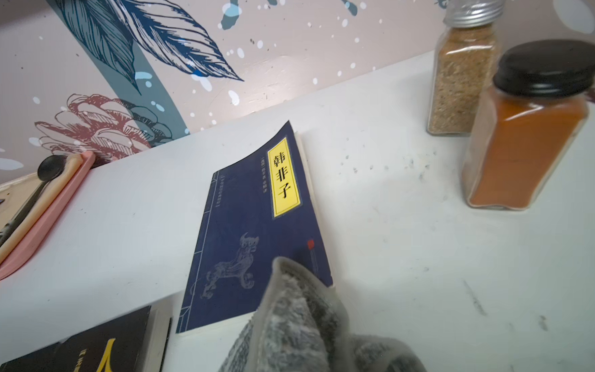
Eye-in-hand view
- Is the point at (330, 186) less than 10 cm from the camera? True or false?
- False
- When you look at this photo, can you tell me which of the two, the point at (291, 146) or the point at (203, 316), is positioned farther away from the camera that took it?
- The point at (291, 146)
- The point at (175, 20) or the point at (451, 106): which one is nearer the camera?
- The point at (451, 106)
- I'd like the distance from the camera to the point at (498, 295).
- Approx. 13.6 cm
- Estimate depth: the point at (376, 247).
- Approx. 16.5 cm
- The point at (330, 186) from the point at (203, 316), distance?
- Approx. 14.6 cm
